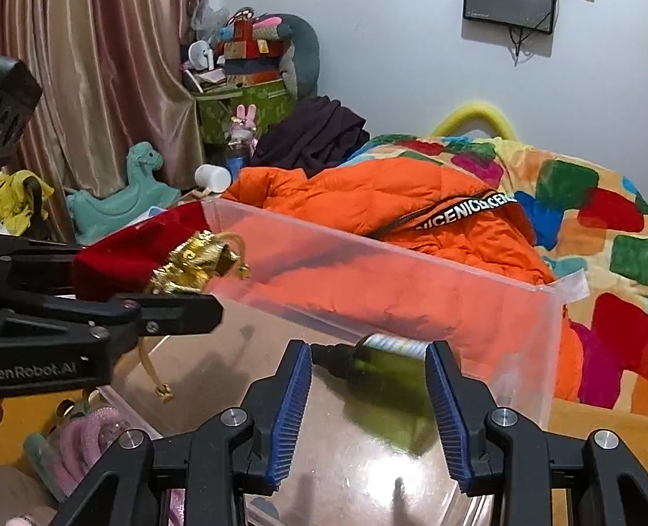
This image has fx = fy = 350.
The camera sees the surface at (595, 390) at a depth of 0.314 meters.
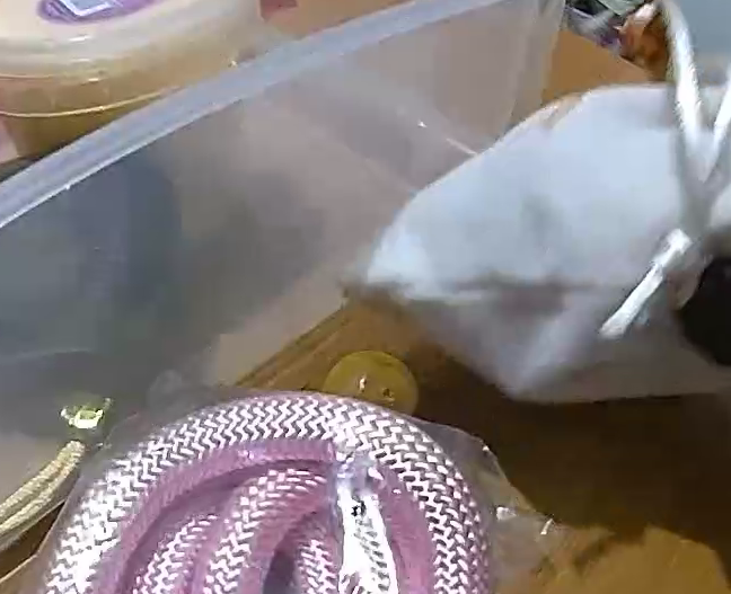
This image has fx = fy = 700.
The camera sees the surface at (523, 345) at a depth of 0.112 meters.
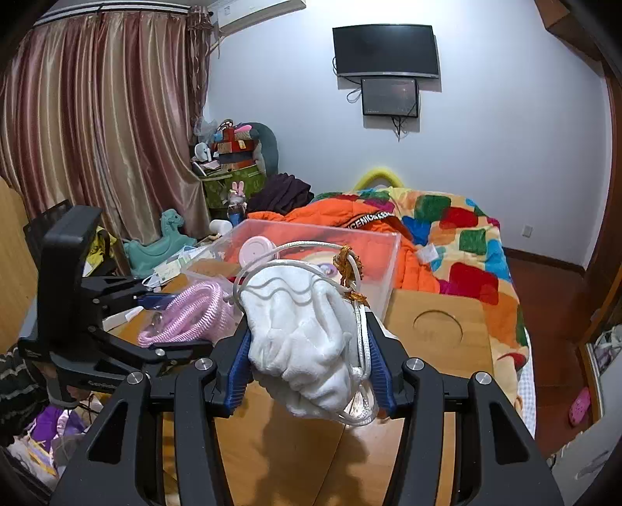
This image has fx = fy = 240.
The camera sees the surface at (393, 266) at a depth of 0.247 meters.
